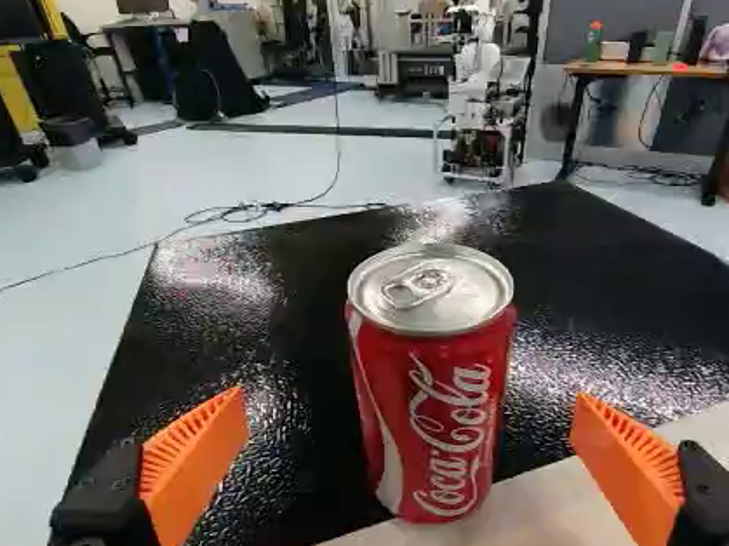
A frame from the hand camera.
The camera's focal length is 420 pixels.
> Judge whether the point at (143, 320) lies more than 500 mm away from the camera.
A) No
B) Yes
A
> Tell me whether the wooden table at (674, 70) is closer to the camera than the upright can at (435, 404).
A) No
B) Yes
A
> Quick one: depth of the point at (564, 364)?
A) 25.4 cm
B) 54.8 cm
A
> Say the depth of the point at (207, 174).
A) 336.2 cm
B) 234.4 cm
A
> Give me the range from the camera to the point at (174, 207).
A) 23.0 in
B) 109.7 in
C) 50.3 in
B
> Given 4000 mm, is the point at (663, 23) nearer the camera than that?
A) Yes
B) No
A
